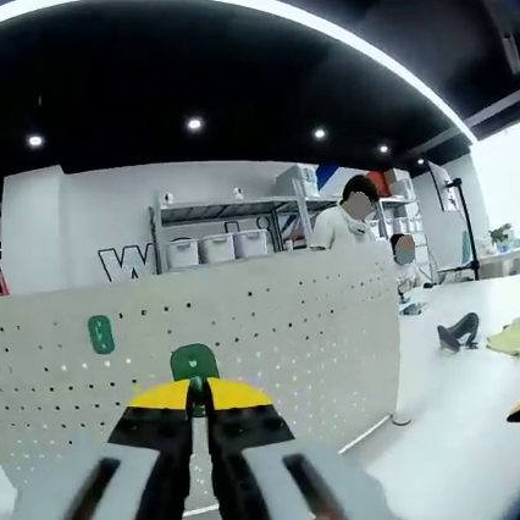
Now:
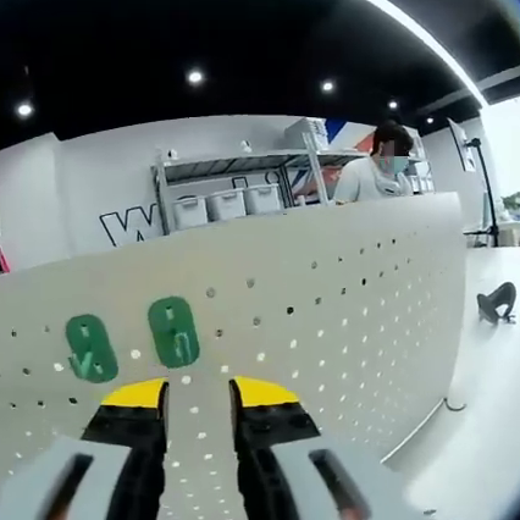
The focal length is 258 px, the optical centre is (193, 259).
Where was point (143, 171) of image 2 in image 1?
[141, 211]
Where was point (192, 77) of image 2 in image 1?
[191, 124]
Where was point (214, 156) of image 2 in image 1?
[207, 202]
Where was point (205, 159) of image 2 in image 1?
[199, 204]
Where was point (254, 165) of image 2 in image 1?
[246, 210]
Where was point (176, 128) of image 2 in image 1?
[174, 172]
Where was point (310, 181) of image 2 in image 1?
[298, 226]
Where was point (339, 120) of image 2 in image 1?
[332, 165]
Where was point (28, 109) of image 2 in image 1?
[38, 140]
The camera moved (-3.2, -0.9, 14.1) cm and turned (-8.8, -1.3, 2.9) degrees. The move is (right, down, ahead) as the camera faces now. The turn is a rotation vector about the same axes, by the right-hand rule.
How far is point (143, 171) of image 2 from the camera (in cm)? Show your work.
Same point in image 1: (141, 211)
Lens distortion: small
Without the rotation = (141, 211) rotated by (8.8, 1.3, -2.9) degrees = (142, 171)
Parallax in x = 142 - 143 = -1 px, too small to triangulate
Estimated depth ≈ 251.2 cm
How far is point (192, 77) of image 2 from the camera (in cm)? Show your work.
Same point in image 1: (191, 124)
Lens distortion: too large to triangulate
Estimated depth ≈ 226.9 cm
